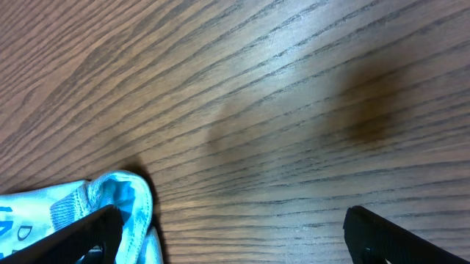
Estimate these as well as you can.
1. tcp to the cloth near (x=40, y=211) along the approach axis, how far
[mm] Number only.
87
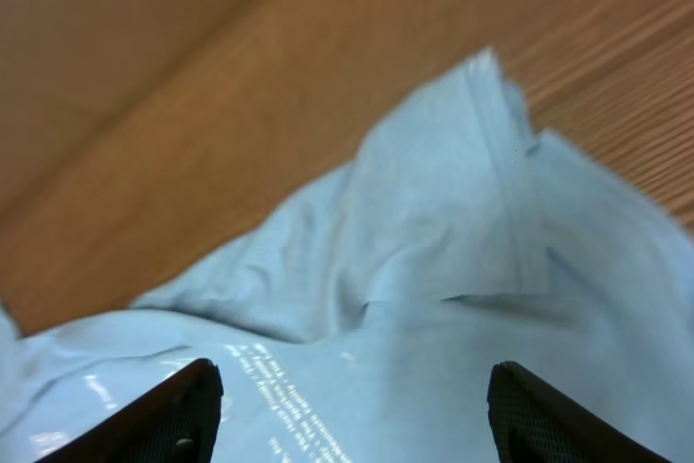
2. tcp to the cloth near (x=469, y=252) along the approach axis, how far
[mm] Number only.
144
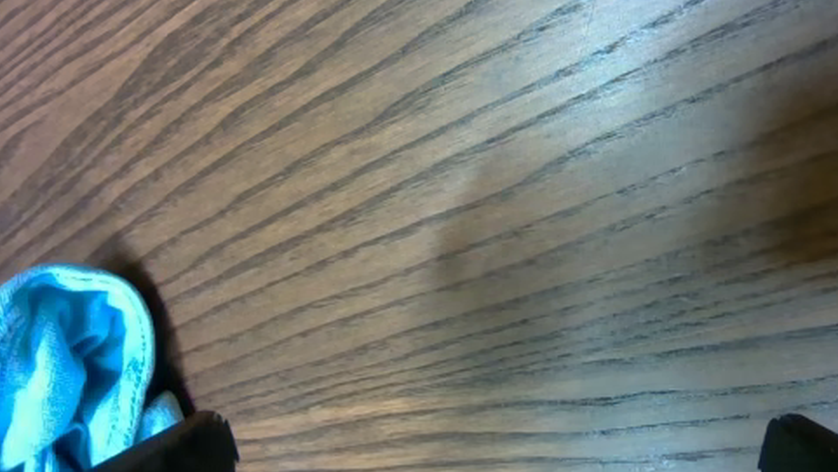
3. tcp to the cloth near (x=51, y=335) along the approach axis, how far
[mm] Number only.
78
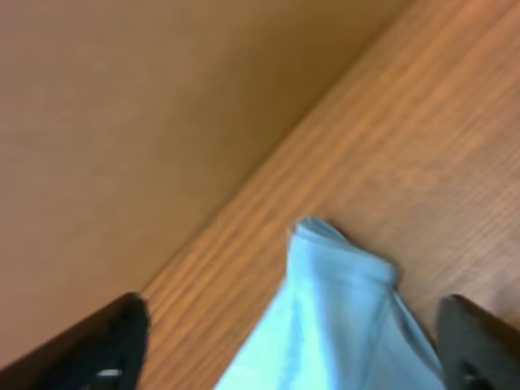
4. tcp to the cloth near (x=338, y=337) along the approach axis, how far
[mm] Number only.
50
